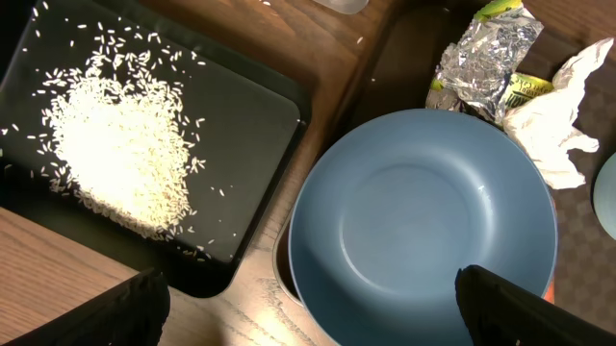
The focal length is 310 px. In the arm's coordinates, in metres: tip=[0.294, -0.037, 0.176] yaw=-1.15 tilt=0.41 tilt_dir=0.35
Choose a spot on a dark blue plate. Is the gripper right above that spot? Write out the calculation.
Dark blue plate: at (424, 202)
Spot straight below the gripper: (303, 210)
Error right in the image ≈ 0.108 m
Error up in the image ≈ 0.001 m
Image right, in the arm's axes = (cos(yaw), sin(yaw)) = (cos(-1.15), sin(-1.15)) = (0.408, -0.913)
Image up, in the arm's axes = (-sin(yaw), cos(yaw)) = (0.913, 0.408)
Move = error right × image right + error up × image up = 0.108 × (0.408, -0.913) + 0.001 × (0.913, 0.408) = (0.045, -0.098) m
Goal = tip + move = (0.294, -0.037) + (0.045, -0.098) = (0.339, -0.135) m
Length of the move = √(0.045² + (-0.098)²) = 0.108 m
Lined up (within 0.02 m)? 0.108 ≥ 0.02, so no
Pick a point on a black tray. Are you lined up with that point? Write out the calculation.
Black tray: at (251, 102)
Spot straight below the gripper: (303, 210)
Error right in the image ≈ -0.045 m
Error up in the image ≈ 0.087 m
Image right, in the arm's axes = (cos(yaw), sin(yaw)) = (cos(-1.15), sin(-1.15)) = (0.408, -0.913)
Image up, in the arm's axes = (-sin(yaw), cos(yaw)) = (0.913, 0.408)
Move = error right × image right + error up × image up = -0.045 × (0.408, -0.913) + 0.087 × (0.913, 0.408) = (0.061, 0.077) m
Goal = tip + move = (0.294, -0.037) + (0.061, 0.077) = (0.355, 0.040) m
Length of the move = √(0.061² + 0.077²) = 0.098 m
Lined up (within 0.02 m)? 0.098 ≥ 0.02, so no
